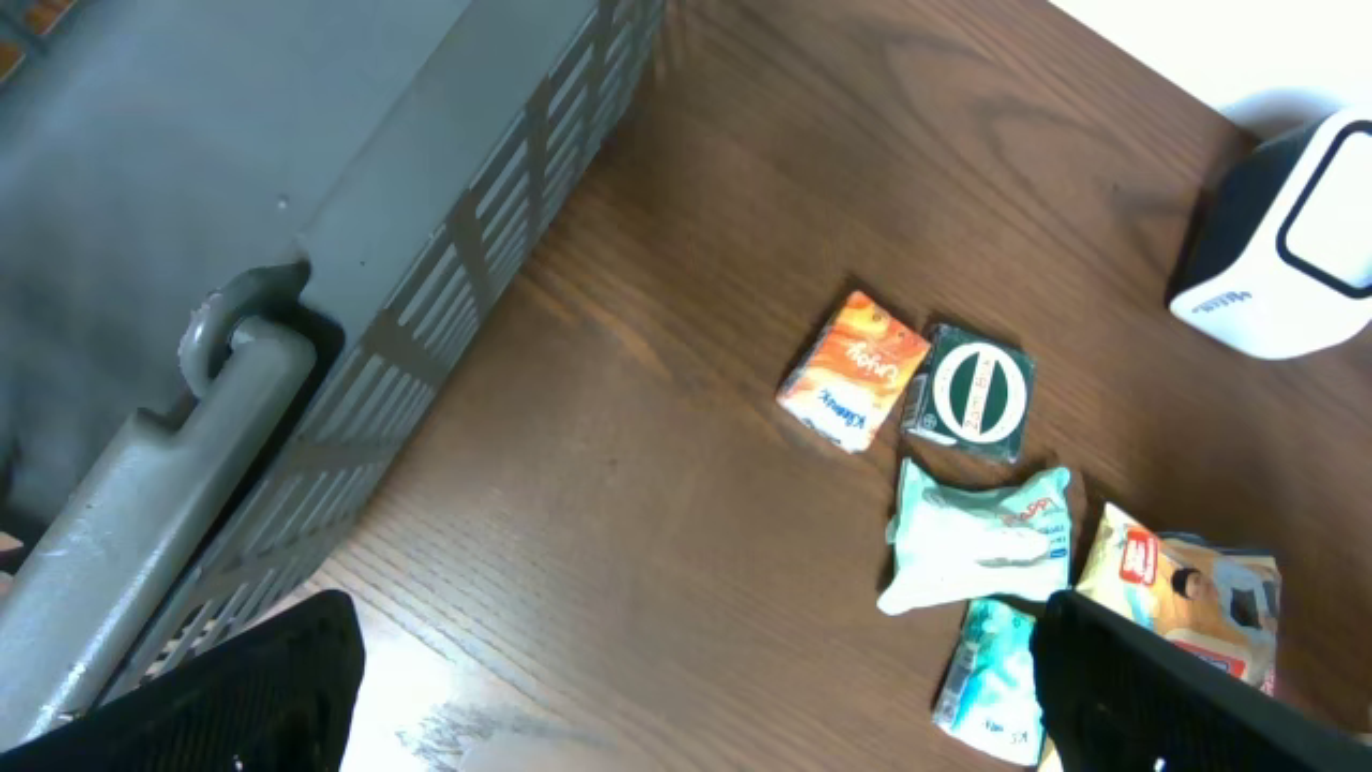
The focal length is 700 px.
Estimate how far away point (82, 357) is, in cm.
32.1
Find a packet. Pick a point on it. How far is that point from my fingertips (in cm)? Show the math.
Where the fingertips would meet: pixel (684, 633), depth ≈ 9.5 cm
Packet: pixel (982, 539), depth ≈ 36.6 cm
Forward = object depth - fingertip depth = 36.6 - 9.5 = 27.1 cm
Right of the fingertips ≈ 15.4 cm
Down from the fingertips ≈ 4.6 cm
Straight-line distance = √(forward² + right² + down²) = √(27.1² + 15.4² + 4.6²) = 31.5 cm
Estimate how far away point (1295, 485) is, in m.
0.443
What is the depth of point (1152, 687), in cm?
6.9
